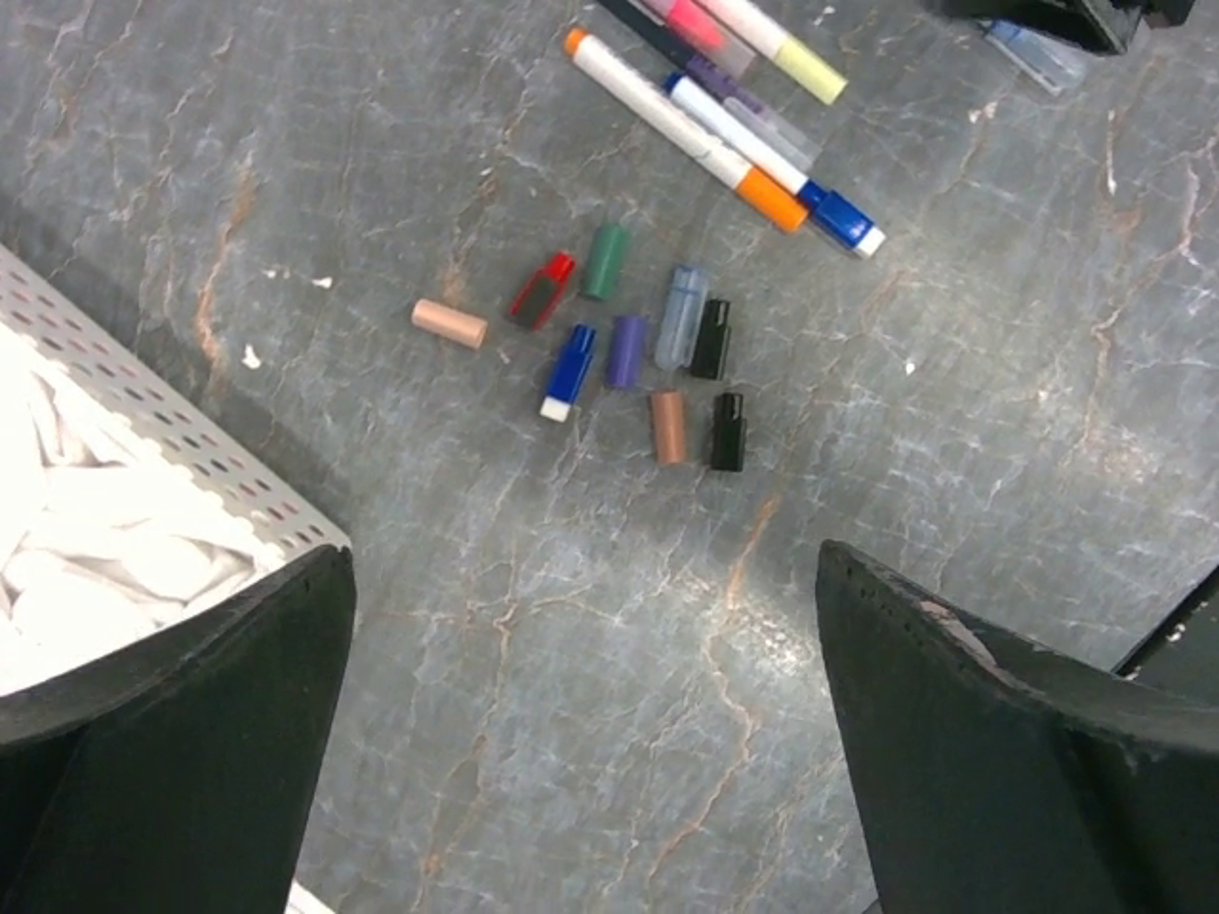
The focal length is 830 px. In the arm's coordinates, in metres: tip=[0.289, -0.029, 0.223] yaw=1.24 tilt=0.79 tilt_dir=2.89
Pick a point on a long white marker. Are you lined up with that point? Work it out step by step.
Long white marker: pixel (593, 56)
Where the gripper would land if it went straight down: (624, 456)
Error right in the picture ≈ -0.011 m
Error up in the picture ≈ 0.165 m
Picture right, in the arm's axes = (cos(yaw), sin(yaw)) = (cos(1.24), sin(1.24)) = (0.325, 0.946)
Picture up, in the arm's axes = (-sin(yaw), cos(yaw)) = (-0.946, 0.325)
Move = error right · picture right + error up · picture up = -0.011 · (0.325, 0.946) + 0.165 · (-0.946, 0.325) = (-0.160, 0.043) m
New position = tip + move = (0.289, -0.029) + (-0.160, 0.043) = (0.129, 0.014) m
Length of the move = √((-0.160)² + 0.043²) = 0.166 m
Lined up (within 0.02 m)? 0.166 ≥ 0.02, so no
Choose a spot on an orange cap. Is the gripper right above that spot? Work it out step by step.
Orange cap: pixel (760, 191)
Where the gripper would land if it went straight down: (624, 456)
Error right in the picture ≈ 0.057 m
Error up in the picture ≈ 0.111 m
Picture right, in the arm's axes = (cos(yaw), sin(yaw)) = (cos(1.24), sin(1.24)) = (0.325, 0.946)
Picture up, in the arm's axes = (-sin(yaw), cos(yaw)) = (-0.946, 0.325)
Move = error right · picture right + error up · picture up = 0.057 · (0.325, 0.946) + 0.111 · (-0.946, 0.325) = (-0.086, 0.090) m
New position = tip + move = (0.289, -0.029) + (-0.086, 0.090) = (0.203, 0.061) m
Length of the move = √((-0.086)² + 0.090²) = 0.124 m
Lined up (within 0.02 m)? 0.124 ≥ 0.02, so no
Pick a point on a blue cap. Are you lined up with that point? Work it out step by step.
Blue cap: pixel (839, 219)
Where the gripper would land if it went straight down: (624, 456)
Error right in the picture ≈ 0.089 m
Error up in the picture ≈ 0.098 m
Picture right, in the arm's axes = (cos(yaw), sin(yaw)) = (cos(1.24), sin(1.24)) = (0.325, 0.946)
Picture up, in the arm's axes = (-sin(yaw), cos(yaw)) = (-0.946, 0.325)
Move = error right · picture right + error up · picture up = 0.089 · (0.325, 0.946) + 0.098 · (-0.946, 0.325) = (-0.064, 0.116) m
New position = tip + move = (0.289, -0.029) + (-0.064, 0.116) = (0.225, 0.087) m
Length of the move = √((-0.064)² + 0.116²) = 0.132 m
Lined up (within 0.02 m)? 0.132 ≥ 0.02, so no
